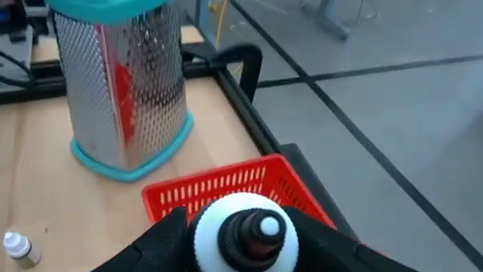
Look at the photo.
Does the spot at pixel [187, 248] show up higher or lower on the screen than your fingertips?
The spot at pixel [187, 248] is lower in the image.

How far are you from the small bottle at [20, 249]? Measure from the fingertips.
Measured from the fingertips, the small bottle at [20, 249] is 22.9 cm away.

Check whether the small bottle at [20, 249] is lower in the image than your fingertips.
Yes.

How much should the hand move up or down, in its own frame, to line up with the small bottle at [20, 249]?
The up/down offset of the small bottle at [20, 249] from the tool axis, in the end effector's frame, is 10.2 cm down.

